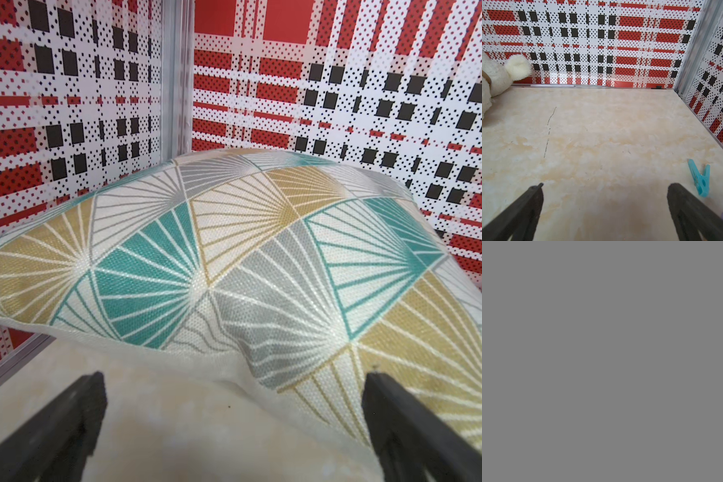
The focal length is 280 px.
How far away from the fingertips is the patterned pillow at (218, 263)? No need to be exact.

3 inches.

